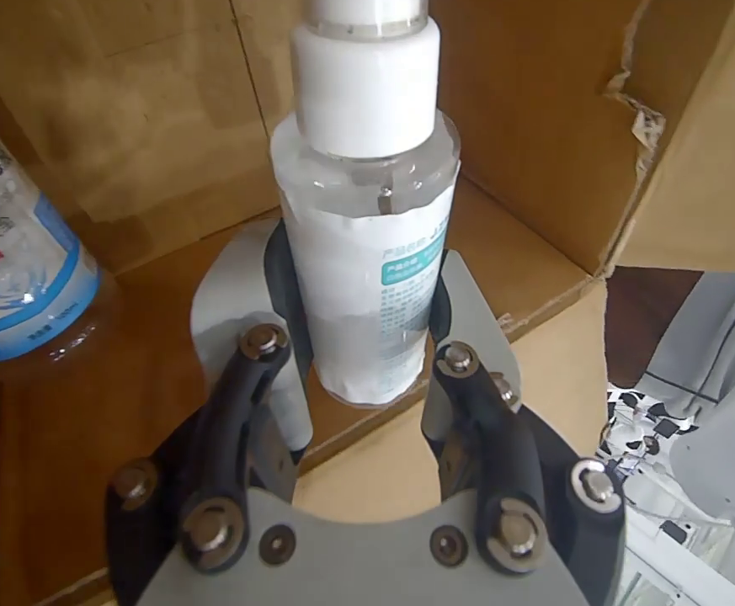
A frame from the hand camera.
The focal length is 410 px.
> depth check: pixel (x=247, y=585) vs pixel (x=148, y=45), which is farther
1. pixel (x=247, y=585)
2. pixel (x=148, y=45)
2.
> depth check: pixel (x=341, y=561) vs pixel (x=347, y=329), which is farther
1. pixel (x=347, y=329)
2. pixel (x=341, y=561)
1.
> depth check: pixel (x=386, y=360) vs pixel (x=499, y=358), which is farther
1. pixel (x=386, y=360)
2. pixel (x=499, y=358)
1.
